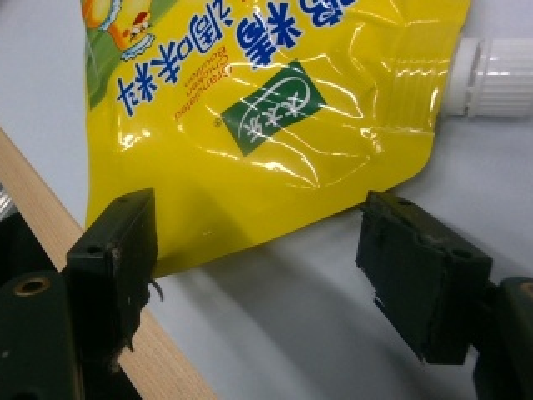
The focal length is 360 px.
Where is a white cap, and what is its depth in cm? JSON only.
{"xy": [502, 67], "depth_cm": 9.6}
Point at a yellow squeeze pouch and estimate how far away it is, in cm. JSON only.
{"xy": [264, 100], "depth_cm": 13.2}
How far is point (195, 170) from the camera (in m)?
0.144
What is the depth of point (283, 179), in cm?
12.6
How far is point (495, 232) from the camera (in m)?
0.101
